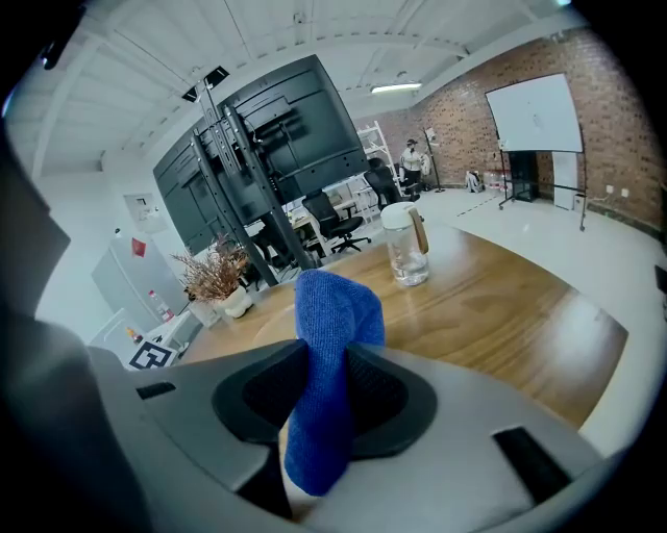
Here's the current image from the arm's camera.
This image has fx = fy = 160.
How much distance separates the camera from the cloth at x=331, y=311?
Looks like 105 millimeters.
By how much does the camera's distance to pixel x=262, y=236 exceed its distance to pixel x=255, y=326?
Pixel x=262, y=236 is 1457 millimeters farther back.
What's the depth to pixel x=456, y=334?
Close to 179 millimeters.
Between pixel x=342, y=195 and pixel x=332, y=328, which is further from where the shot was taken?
pixel x=342, y=195
